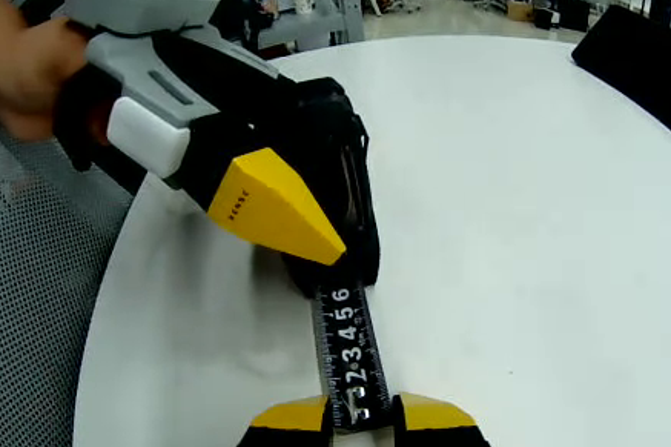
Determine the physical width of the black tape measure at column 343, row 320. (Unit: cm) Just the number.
2.3
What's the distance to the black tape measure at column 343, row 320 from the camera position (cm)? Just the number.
13.5
